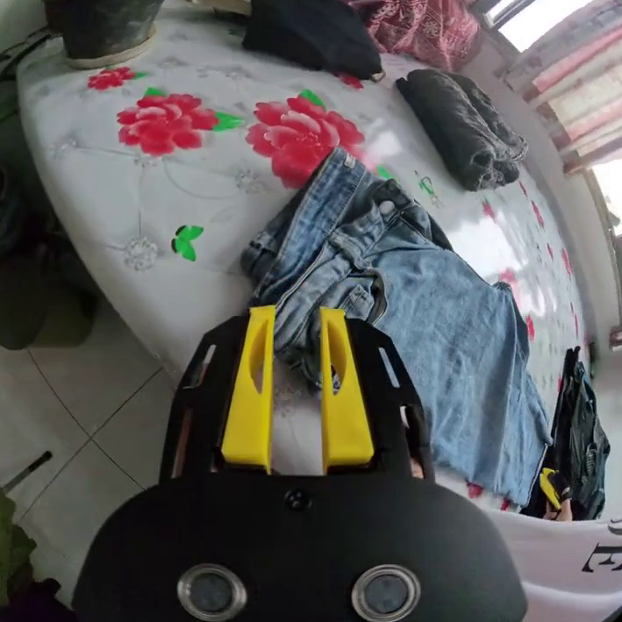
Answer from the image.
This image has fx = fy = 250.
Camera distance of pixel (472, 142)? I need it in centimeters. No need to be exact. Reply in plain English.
About 40 cm from the camera.
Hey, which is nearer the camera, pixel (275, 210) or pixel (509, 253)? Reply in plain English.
pixel (275, 210)
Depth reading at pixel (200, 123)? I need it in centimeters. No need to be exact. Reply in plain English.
Depth: 25 cm.
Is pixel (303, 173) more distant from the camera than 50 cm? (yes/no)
No
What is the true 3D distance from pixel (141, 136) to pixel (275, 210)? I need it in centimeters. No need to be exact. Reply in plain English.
It comes to 20 cm.
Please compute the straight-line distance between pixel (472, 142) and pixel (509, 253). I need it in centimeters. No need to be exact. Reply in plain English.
That's roughly 33 cm.
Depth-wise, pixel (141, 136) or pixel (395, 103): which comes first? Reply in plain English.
That would be pixel (141, 136).
